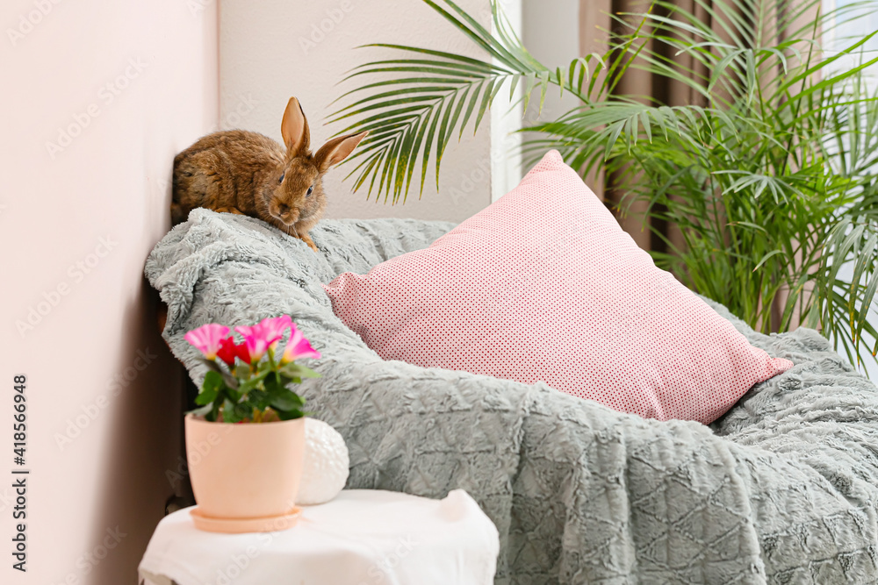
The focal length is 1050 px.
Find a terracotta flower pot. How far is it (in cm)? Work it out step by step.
Location: (245, 467)
Opposite edges: (189, 466), (301, 468)
Size in the image = √((301 − 189)² + (468 − 466)²) = 112 px
Actual size ≈ 10.7 cm
Depth = focal length × actual size / size in the image = 1050 × 10.7 / 112 = 100.3 cm
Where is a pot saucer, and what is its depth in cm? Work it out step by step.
Location: (246, 523)
Opposite edges: (192, 521), (298, 521)
Size in the image = 298 − 192 = 106 px
Actual size ≈ 10.1 cm
Depth = focal length × actual size / size in the image = 1050 × 10.1 / 106 = 100.0 cm
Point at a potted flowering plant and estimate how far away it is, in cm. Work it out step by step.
Location: (248, 425)
Opposite edges: (240, 531), (259, 322)
Size in the image = √((259 − 240)² + (531 − 322)²) = 210 px
Actual size ≈ 20.1 cm
Depth = focal length × actual size / size in the image = 1050 × 20.1 / 210 = 100.5 cm
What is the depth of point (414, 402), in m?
1.222
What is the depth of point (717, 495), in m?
1.184
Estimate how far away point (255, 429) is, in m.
0.987
